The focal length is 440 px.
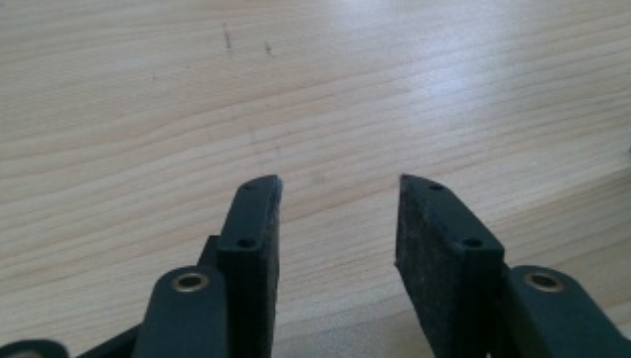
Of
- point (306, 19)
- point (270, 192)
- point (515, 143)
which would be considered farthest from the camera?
point (306, 19)

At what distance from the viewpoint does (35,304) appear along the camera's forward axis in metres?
0.14

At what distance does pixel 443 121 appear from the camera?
0.20 meters

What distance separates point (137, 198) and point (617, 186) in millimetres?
185

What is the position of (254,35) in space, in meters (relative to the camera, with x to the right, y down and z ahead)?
(-0.036, -0.083, 0.251)

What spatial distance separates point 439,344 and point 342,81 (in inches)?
6.11

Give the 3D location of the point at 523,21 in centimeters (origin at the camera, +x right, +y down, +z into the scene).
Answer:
(11.6, -8.8, 24.9)

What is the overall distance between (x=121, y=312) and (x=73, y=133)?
10.2 cm

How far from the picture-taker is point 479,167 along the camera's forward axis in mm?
176

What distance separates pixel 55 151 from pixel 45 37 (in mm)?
114

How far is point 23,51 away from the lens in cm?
25.0

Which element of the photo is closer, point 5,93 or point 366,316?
point 366,316

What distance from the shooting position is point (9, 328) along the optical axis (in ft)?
0.44

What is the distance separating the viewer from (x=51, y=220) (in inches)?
6.48

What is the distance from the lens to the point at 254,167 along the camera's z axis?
180 mm

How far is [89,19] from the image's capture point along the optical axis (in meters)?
0.27

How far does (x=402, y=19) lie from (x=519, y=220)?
14.6 cm

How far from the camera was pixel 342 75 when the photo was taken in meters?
0.22

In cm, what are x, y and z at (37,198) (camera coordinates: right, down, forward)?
(-11.5, 0.8, 17.2)

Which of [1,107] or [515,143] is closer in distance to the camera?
[515,143]

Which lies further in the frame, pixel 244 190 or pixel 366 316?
pixel 366 316

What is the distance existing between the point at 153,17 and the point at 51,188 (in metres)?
0.14

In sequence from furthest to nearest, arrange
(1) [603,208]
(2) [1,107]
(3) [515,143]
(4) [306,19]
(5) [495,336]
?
(4) [306,19]
(2) [1,107]
(3) [515,143]
(1) [603,208]
(5) [495,336]
